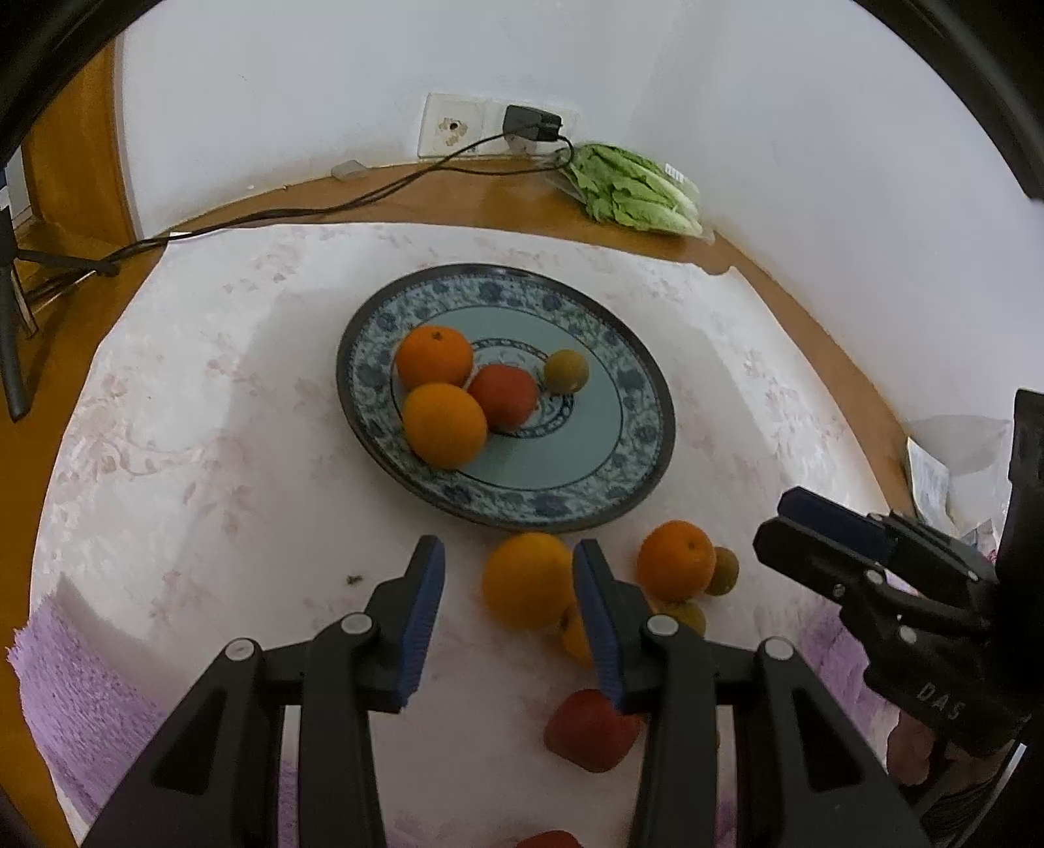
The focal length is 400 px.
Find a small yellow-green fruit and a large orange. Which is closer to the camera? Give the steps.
Small yellow-green fruit: pixel (567, 372), depth ~ 19.7 cm
Large orange: pixel (444, 422), depth ~ 15.1 cm
Compare the depths: 15.1 < 19.7
Closer to the camera: large orange
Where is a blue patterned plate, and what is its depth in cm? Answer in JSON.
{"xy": [592, 451], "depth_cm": 19.4}
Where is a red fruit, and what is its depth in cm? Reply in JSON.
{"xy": [585, 731], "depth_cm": 10.4}
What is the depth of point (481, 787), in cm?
10.5
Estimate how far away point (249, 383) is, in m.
0.171
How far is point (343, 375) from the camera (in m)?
0.165
